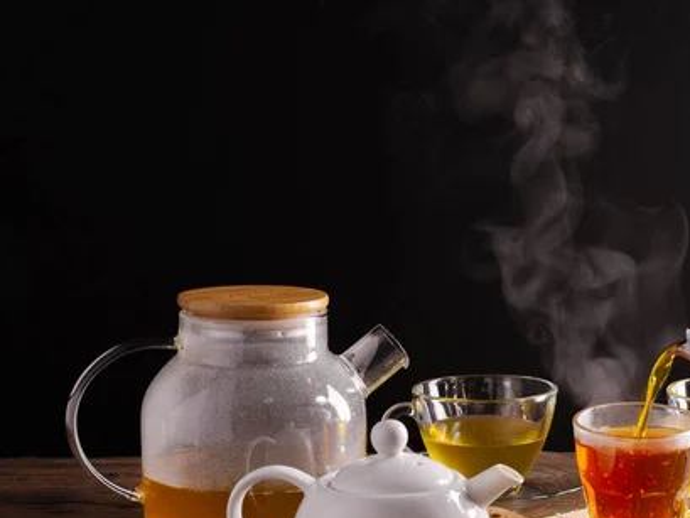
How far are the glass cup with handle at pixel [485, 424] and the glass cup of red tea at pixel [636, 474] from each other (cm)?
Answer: 15.4
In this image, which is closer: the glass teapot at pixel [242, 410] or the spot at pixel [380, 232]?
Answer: glass teapot at pixel [242, 410]
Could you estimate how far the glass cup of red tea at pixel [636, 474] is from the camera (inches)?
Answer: 45.8
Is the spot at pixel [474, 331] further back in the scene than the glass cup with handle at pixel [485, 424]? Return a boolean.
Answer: True
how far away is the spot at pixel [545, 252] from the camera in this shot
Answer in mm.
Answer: 1515
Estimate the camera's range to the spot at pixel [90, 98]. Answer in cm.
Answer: 143.2
